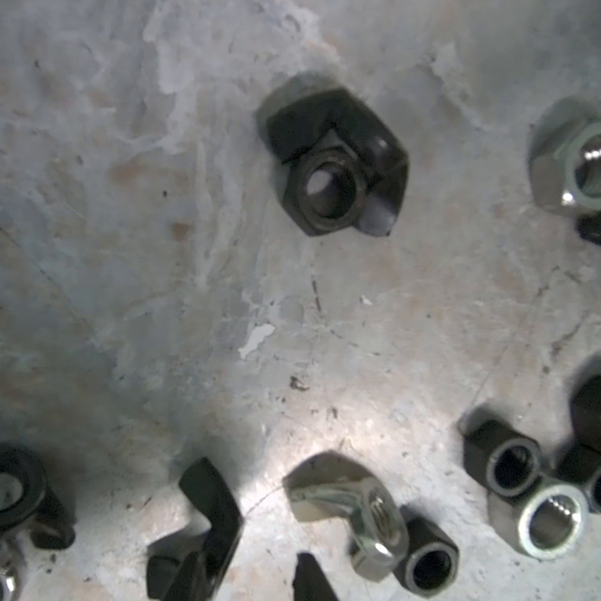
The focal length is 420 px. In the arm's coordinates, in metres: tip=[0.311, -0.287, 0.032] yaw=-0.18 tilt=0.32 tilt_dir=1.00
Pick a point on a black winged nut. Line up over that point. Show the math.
Black winged nut: pixel (208, 512)
Where the gripper would land: (238, 529)
Offset right in the image ≈ -0.007 m
Offset up in the image ≈ 0.004 m
Image right, in the arm's axes = (cos(yaw), sin(yaw)) = (cos(-0.18), sin(-0.18)) = (0.984, -0.179)
Image up, in the arm's axes = (-sin(yaw), cos(yaw)) = (0.179, 0.984)
Move = offset right * image right + offset up * image up = -0.007 * (0.984, -0.179) + 0.004 * (0.179, 0.984) = (-0.006, 0.005) m
Goal = tip + move = (0.311, -0.287) + (-0.006, 0.005) = (0.305, -0.282) m
Length of the move = sqrt((-0.006)^2 + 0.005^2) = 0.008 m
Already lined up (within 0.02 m)? 0.008 < 0.02, so yes
